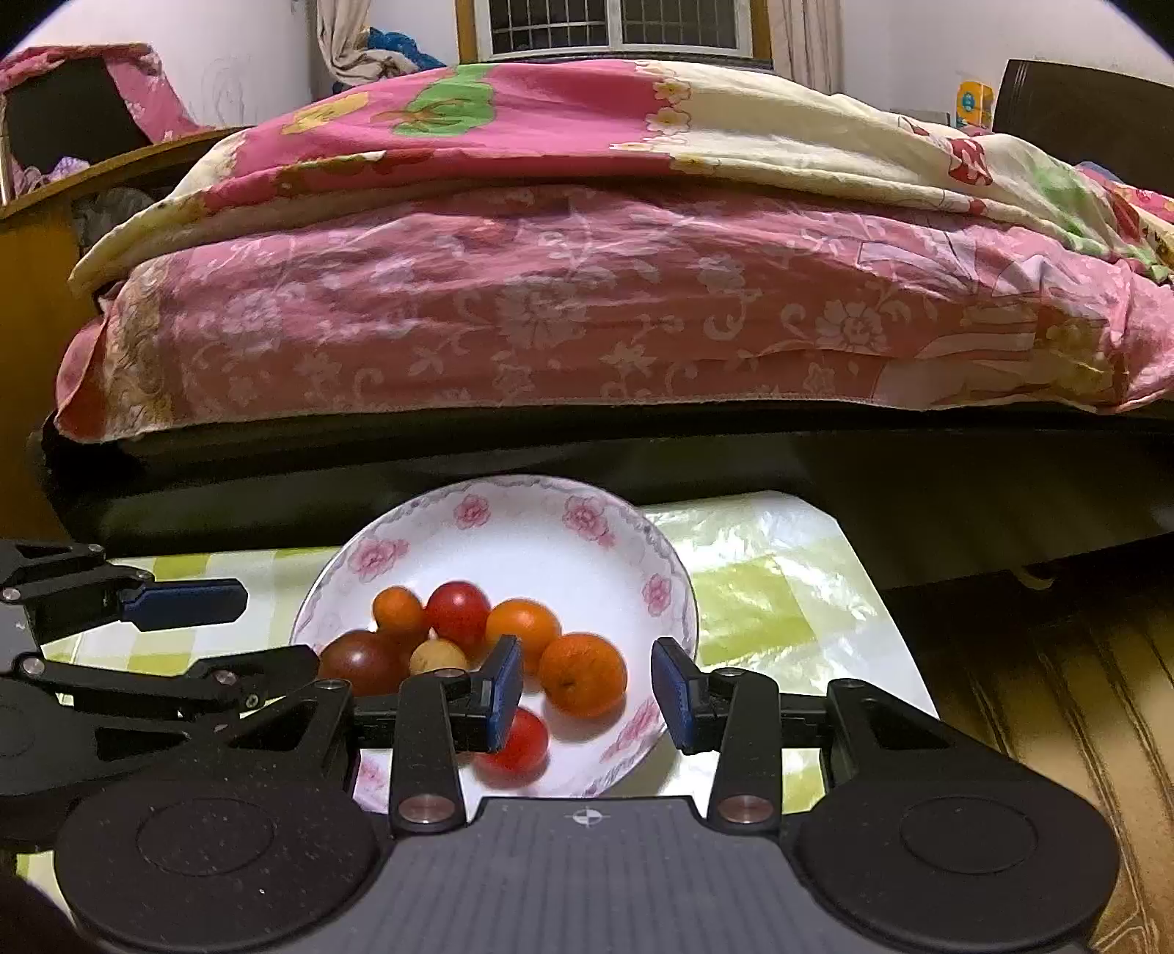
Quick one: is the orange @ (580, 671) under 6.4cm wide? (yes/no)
Yes

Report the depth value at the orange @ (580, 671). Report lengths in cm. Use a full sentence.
The orange @ (580, 671) is at a depth of 19.9cm.

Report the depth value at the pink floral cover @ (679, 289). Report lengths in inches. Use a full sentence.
The camera sees the pink floral cover @ (679, 289) at a depth of 9.7in.

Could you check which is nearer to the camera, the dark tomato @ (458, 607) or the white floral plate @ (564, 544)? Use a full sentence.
Weighing the dark tomato @ (458, 607) against the white floral plate @ (564, 544) for camera distance, the nearer is the dark tomato.

